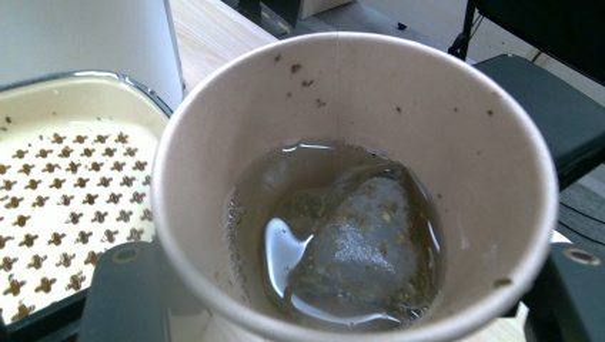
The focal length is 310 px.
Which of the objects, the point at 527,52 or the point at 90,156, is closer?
the point at 90,156

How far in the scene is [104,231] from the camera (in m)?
0.144

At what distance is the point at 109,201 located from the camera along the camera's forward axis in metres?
0.155

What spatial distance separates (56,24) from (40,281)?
6.75 inches

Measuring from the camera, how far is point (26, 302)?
0.402 feet

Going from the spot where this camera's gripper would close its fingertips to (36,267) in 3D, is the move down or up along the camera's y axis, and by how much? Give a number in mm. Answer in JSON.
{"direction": "down", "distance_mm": 35}

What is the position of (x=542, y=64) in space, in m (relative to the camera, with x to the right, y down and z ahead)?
(0.851, -0.374, 1.087)

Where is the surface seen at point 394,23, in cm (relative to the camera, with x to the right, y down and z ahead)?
(54.9, -87.5, 183.3)

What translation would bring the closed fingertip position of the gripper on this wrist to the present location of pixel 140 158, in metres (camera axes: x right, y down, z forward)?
(-0.098, -0.013, 0.059)

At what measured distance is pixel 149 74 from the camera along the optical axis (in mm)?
272

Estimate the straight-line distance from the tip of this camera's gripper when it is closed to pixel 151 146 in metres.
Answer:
0.116

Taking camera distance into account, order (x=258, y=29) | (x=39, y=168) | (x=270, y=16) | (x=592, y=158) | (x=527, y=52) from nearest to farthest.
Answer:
(x=39, y=168) → (x=258, y=29) → (x=592, y=158) → (x=527, y=52) → (x=270, y=16)

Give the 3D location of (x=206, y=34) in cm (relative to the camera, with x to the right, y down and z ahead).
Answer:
(-13.9, -19.7, 44.9)

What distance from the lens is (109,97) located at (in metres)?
0.177

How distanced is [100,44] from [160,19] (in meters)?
0.055

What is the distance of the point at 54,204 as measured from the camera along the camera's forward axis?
0.150 m

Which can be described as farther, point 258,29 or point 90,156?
point 258,29

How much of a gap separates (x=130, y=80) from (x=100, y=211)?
74mm

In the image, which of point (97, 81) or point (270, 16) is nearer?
point (97, 81)

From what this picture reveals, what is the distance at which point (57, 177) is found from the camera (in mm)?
159

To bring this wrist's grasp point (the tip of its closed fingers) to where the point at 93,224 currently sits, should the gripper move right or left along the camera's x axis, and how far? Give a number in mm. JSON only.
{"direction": "left", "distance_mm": 107}

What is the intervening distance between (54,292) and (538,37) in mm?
875

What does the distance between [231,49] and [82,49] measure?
236 mm

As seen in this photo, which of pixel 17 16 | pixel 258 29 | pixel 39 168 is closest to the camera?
pixel 39 168

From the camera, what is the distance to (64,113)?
0.176m

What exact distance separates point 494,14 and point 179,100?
76.0 centimetres

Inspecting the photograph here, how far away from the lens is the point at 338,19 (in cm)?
196.2
